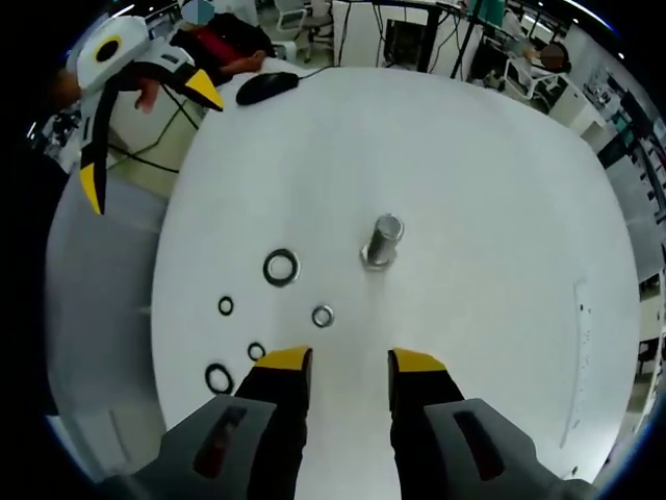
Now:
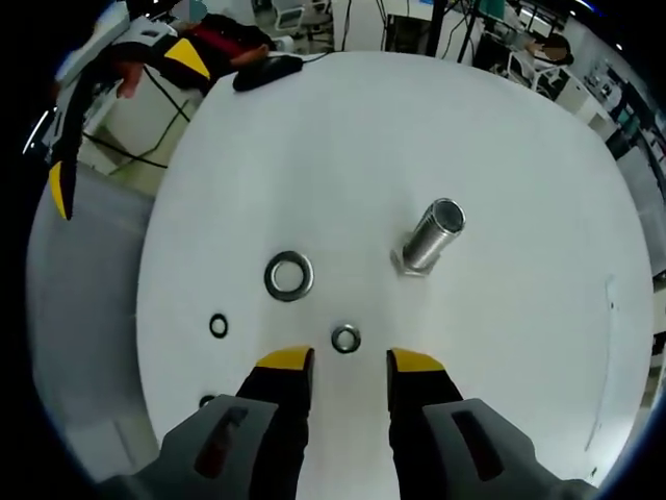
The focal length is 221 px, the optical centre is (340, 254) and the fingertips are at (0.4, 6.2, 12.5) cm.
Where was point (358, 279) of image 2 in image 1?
[334, 271]
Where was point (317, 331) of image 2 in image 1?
[302, 311]
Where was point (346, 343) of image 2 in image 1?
[323, 319]
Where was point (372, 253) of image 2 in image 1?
[345, 251]
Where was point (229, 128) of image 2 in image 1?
[233, 142]
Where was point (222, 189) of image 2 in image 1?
[228, 196]
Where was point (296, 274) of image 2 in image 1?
[287, 266]
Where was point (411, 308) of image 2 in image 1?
[373, 295]
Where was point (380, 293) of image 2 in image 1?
[350, 282]
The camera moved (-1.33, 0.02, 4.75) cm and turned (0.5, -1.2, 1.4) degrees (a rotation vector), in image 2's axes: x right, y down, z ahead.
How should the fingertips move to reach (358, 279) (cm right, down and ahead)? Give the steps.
Match in image 1: (334, 271)
Lens distortion: small
With the camera's turn undone = (334, 271) rotated by (-0.5, 1.2, -1.4) degrees = (339, 273)
Shift in x = 339 - 358 = -19 px
Pixels from centre = 339 - 340 = -1 px
Depth = (focal length * move right - pixels from centre * move ahead) / shift = (221 * (-1.33) - (-1) * 4.75) / (-19) = (-293.93 - (-4.75)) / (-19) = -289.18 / (-19) = 15.2 cm
Right of the camera = (x - centre x) * depth / focal length = (358 - 340) * 15.2 / 221 = 1.2 cm
Down from the camera = (y - centre y) * depth / focal length = (279 - 254) * 15.2 / 221 = 1.7 cm
Offset = (right, down, depth) - fingertips = (1.2, 1.7, 15.2) - (0.4, 6.2, 12.5) = (0.8, -4.5, 2.7) cm
Would closing now pinch that exact spot? no
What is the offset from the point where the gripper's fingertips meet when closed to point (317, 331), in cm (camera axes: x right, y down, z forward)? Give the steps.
Match in image 1: (302, 311)
Lens distortion: too large to triangulate
Estimated depth ~ 13.8 cm
Right of the camera ~ -1.5 cm
Down from the camera ~ 5.0 cm
Offset = (right, down, depth) - fingertips = (-1.5, 5.0, 13.8) - (0.4, 6.2, 12.5) = (-1.9, -1.2, 1.3) cm
Would closing now pinch that exact spot? maybe
